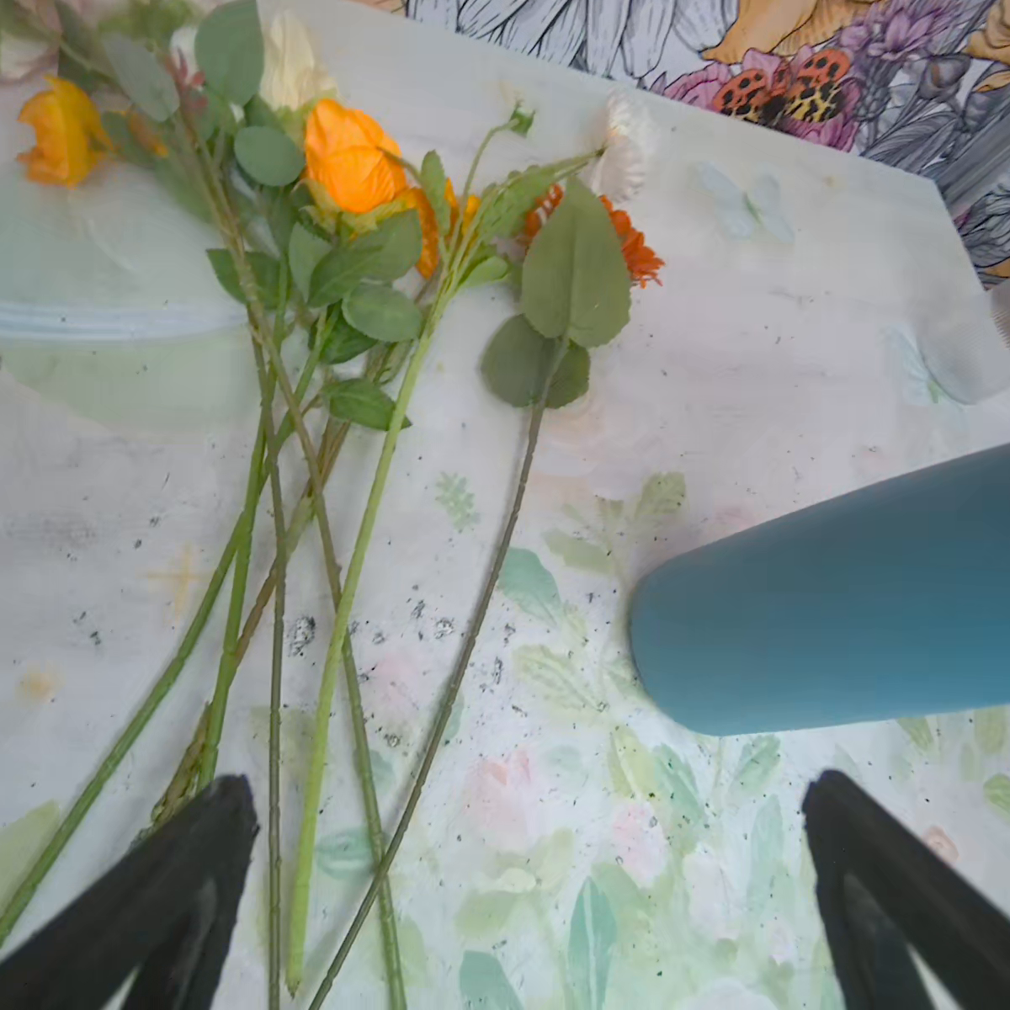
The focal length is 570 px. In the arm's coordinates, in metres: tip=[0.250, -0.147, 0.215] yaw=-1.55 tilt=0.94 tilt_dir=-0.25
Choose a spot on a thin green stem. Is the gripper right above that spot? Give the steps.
Thin green stem: pixel (504, 541)
Where the gripper would land: (377, 784)
Gap right in the image ≈ 0.059 m
Gap up in the image ≈ 0.118 m
Image right, in the arm's axes = (cos(yaw), sin(yaw)) = (cos(-1.55), sin(-1.55)) = (0.021, -1.000)
Image up, in the arm's axes = (-sin(yaw), cos(yaw)) = (1.000, 0.021)
Move = gap right × image right + gap up × image up = 0.059 × (0.021, -1.000) + 0.118 × (1.000, 0.021) = (0.119, -0.057) m
New position = tip + move = (0.250, -0.147) + (0.119, -0.057) = (0.369, -0.204) m
Distance to move = √(0.119² + (-0.057)²) = 0.132 m
Lined up (within 0.02 m)? 0.132 ≥ 0.02, so no
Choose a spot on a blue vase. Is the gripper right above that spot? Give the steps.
Blue vase: pixel (902, 601)
Where the gripper would land: (377, 784)
Gap right in the image ≈ 0.142 m
Gap up in the image ≈ 0.052 m
Image right, in the arm's axes = (cos(yaw), sin(yaw)) = (cos(-1.55), sin(-1.55)) = (0.021, -1.000)
Image up, in the arm's axes = (-sin(yaw), cos(yaw)) = (1.000, 0.021)
Move = gap right × image right + gap up × image up = 0.142 × (0.021, -1.000) + 0.052 × (1.000, 0.021) = (0.055, -0.141) m
New position = tip + move = (0.250, -0.147) + (0.055, -0.141) = (0.305, -0.288) m
Distance to move = √(0.055² + (-0.141)²) = 0.151 m
Lined up (within 0.02 m)? 0.151 ≥ 0.02, so no
